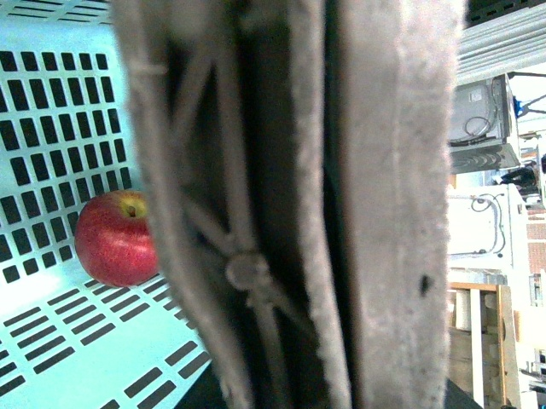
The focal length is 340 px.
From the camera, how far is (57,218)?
0.879 feet

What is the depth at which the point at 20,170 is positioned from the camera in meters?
0.241

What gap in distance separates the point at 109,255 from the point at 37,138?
104 millimetres

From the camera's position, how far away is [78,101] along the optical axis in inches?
10.49

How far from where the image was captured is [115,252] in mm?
231

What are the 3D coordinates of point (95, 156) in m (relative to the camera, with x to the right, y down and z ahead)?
(-0.149, -0.044, 0.285)

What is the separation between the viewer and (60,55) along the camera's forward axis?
0.812 feet

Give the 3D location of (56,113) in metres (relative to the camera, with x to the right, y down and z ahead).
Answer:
(-0.163, -0.072, 0.254)

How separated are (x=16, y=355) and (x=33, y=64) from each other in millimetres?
201

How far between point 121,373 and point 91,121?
0.194 meters

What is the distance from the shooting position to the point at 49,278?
10.64 inches

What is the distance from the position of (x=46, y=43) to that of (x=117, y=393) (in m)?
0.239

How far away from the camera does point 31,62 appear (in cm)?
23.5

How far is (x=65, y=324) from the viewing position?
25.2cm

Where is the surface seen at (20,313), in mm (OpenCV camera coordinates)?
(-192, 80, 258)

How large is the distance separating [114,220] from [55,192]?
2.65 inches

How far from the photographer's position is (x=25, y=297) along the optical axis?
0.257m

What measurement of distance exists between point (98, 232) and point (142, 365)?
0.094 meters
